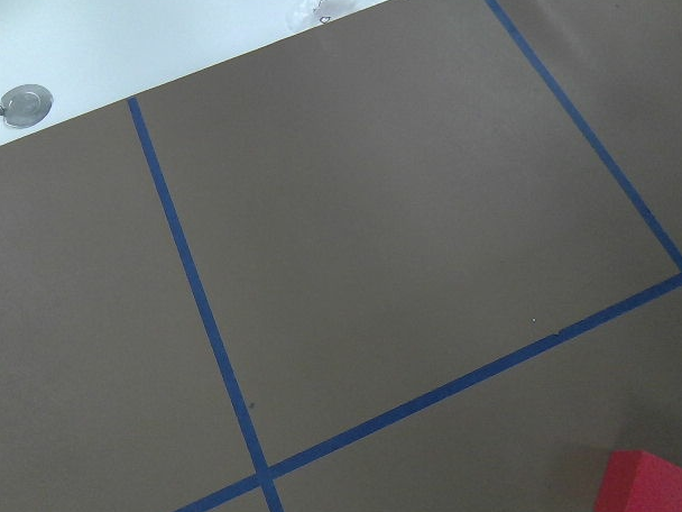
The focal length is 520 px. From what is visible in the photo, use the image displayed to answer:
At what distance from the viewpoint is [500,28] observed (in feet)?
1.836

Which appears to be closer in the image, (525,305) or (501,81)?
(525,305)

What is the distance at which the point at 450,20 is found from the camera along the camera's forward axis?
56.5 cm

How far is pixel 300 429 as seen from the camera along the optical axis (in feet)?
1.393

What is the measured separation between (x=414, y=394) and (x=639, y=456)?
0.544 ft

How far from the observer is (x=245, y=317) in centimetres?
45.9

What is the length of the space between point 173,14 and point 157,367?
1.596 ft

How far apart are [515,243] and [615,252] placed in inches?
3.48

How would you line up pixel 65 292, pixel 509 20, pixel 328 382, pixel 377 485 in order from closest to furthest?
1. pixel 377 485
2. pixel 328 382
3. pixel 65 292
4. pixel 509 20

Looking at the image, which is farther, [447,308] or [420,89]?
[420,89]

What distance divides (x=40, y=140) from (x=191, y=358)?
11.14 inches

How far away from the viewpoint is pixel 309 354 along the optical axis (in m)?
0.446

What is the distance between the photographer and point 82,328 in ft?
1.507

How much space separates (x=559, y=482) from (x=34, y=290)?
1.567 feet

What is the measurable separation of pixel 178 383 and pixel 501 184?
34.4cm

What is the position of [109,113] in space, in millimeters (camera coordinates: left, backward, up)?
(239, -537, 147)

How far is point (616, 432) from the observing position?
0.416 metres

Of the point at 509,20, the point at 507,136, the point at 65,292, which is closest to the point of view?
the point at 65,292

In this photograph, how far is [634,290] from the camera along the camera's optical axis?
1.496 feet

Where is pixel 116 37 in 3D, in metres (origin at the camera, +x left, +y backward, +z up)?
(0.294, -0.678, 0.285)

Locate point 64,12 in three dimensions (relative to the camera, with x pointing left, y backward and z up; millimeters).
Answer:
(371, -694, 326)

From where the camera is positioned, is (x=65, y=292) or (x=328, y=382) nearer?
(x=328, y=382)

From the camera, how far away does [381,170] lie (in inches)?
19.88
